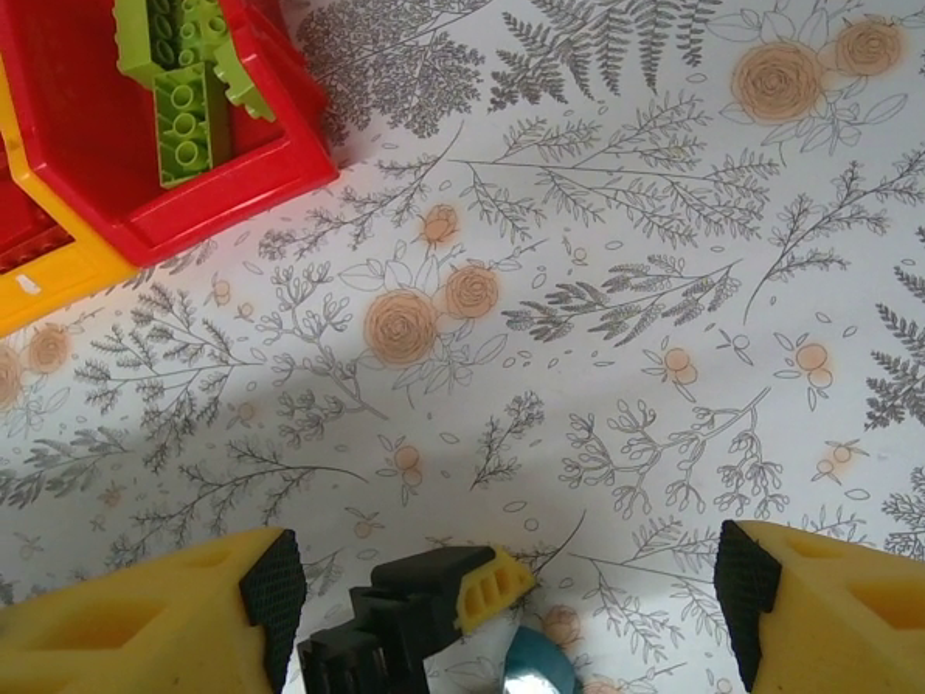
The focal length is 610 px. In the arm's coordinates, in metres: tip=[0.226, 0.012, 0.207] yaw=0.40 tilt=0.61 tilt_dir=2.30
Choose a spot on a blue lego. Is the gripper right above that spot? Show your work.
Blue lego: pixel (537, 666)
Where the gripper would land: (598, 452)
Gap right in the picture: about -0.027 m
Gap up in the picture: about -0.090 m
Picture right, in the arm's axes = (cos(yaw), sin(yaw)) = (cos(0.40), sin(0.40)) = (0.921, 0.389)
Picture up, in the arm's axes = (-sin(yaw), cos(yaw)) = (-0.389, 0.921)
Move = gap right * picture right + gap up * picture up = -0.027 * (0.921, 0.389) + (-0.090) * (-0.389, 0.921) = (0.010, -0.093) m
Goal = tip + move = (0.226, 0.012) + (0.010, -0.093) = (0.236, -0.081) m
Length of the move = sqrt(0.010^2 + (-0.093)^2) = 0.094 m
Lined up (within 0.02 m)? 0.094 >= 0.02, so no
